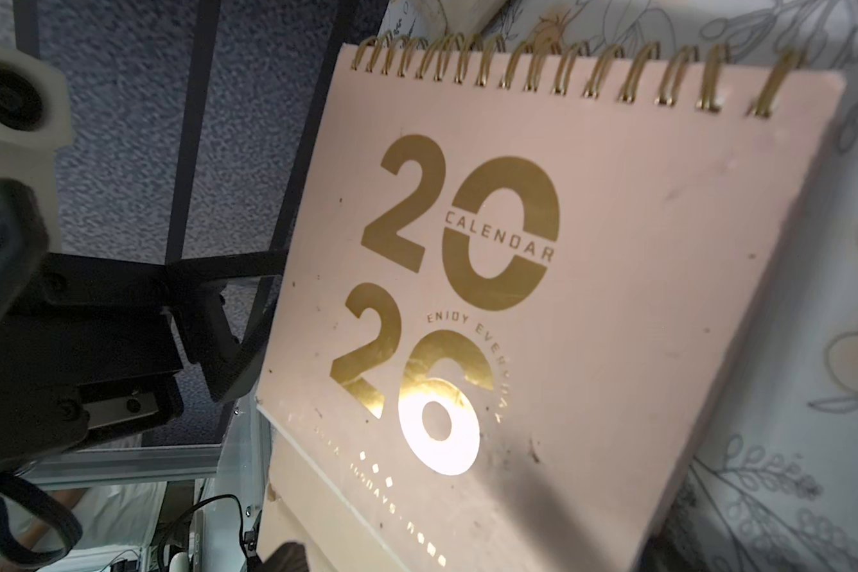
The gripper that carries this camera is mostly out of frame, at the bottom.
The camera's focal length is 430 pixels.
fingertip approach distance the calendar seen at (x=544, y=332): 1.2 inches
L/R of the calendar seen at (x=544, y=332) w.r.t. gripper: Right
